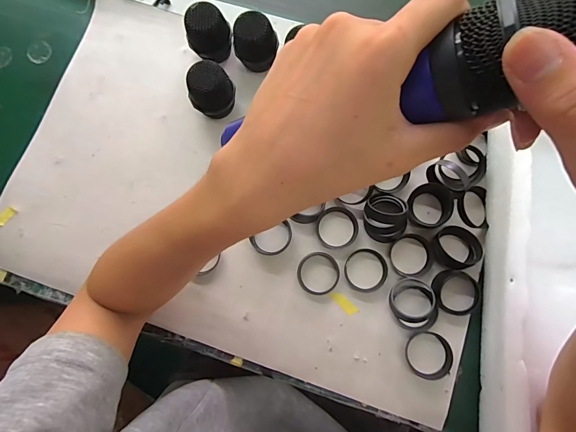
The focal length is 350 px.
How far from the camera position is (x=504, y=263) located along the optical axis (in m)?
0.32

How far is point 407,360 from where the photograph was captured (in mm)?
348

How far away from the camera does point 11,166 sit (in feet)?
1.29

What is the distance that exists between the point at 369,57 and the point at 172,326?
325 mm

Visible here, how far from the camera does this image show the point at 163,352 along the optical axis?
64.1 cm

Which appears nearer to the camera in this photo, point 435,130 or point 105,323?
point 435,130

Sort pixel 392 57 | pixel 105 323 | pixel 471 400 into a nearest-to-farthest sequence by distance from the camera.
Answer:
pixel 392 57, pixel 105 323, pixel 471 400

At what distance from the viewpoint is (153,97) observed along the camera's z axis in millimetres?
404

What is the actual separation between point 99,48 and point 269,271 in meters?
0.34

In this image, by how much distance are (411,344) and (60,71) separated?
1.638 feet

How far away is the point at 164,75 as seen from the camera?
403mm

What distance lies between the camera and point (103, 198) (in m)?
0.39

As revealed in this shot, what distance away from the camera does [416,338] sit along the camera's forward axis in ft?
1.16

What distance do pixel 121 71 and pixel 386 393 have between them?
0.46m

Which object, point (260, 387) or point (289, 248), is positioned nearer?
point (289, 248)

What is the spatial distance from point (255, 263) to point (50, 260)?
0.738 ft

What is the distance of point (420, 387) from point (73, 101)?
49.0 cm

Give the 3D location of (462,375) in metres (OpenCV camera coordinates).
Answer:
(0.173, 0.157, 0.346)

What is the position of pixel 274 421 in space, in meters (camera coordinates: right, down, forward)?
(-0.016, 0.250, 0.429)

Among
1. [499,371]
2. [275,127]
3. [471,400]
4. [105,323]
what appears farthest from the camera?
[471,400]

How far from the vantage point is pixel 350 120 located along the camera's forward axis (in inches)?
5.77

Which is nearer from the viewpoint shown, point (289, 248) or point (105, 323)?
point (105, 323)

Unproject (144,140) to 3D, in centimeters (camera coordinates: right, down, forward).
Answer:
(-16.3, -8.6, 39.6)
